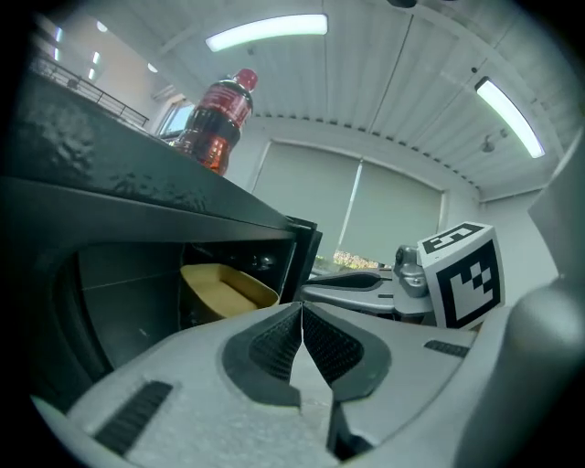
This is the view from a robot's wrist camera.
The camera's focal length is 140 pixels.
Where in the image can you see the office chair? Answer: I'd need a view that shows the office chair, and this one doesn't.
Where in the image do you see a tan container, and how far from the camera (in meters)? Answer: 224,288, 0.26 m
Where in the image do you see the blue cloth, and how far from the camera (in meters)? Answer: I can't find the blue cloth in this picture.
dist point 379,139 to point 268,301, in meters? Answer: 2.68 m
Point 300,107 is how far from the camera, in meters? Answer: 1.73 m
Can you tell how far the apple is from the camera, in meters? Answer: I don't see the apple anywhere in the frame.
